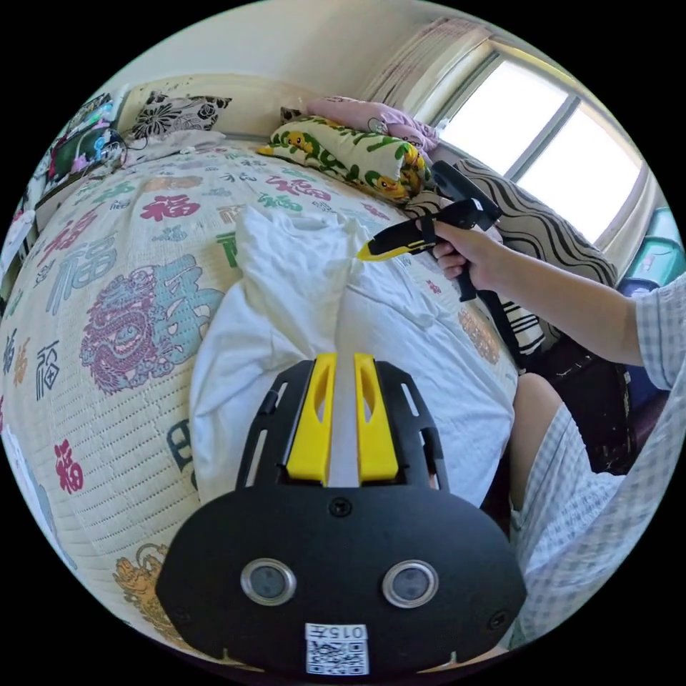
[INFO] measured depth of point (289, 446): 6.8 cm
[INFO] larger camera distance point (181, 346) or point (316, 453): point (181, 346)
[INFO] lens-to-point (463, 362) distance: 33.9 cm
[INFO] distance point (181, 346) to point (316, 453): 18.1 cm
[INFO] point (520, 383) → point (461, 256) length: 43.4 cm
